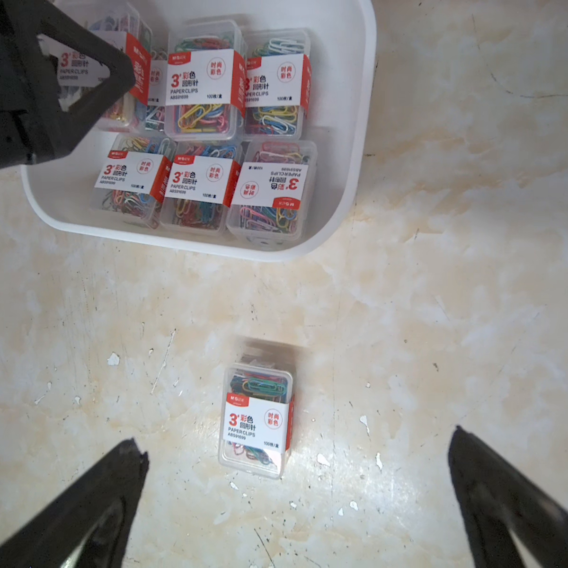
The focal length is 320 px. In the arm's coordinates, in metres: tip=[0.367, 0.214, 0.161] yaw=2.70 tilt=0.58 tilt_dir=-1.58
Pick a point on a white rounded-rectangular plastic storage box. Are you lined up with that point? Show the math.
White rounded-rectangular plastic storage box: pixel (340, 22)
Going straight down, the gripper lands at: (351, 363)
Offset right in the image ≈ -0.002 m
Offset up in the image ≈ 0.211 m
Image right, in the arm's axes = (cos(yaw), sin(yaw)) = (cos(2.70), sin(2.70)) = (-0.904, 0.427)
Image up, in the arm's axes = (-sin(yaw), cos(yaw)) = (-0.427, -0.904)
Move = offset right * image right + offset up * image up = -0.002 * (-0.904, 0.427) + 0.211 * (-0.427, -0.904) = (-0.088, -0.192) m
New position = tip + move = (0.367, 0.214) + (-0.088, -0.192) = (0.279, 0.022) m
Length of the move = sqrt((-0.088)^2 + (-0.192)^2) = 0.211 m
Lined up (within 0.02 m)? 0.211 >= 0.02, so no
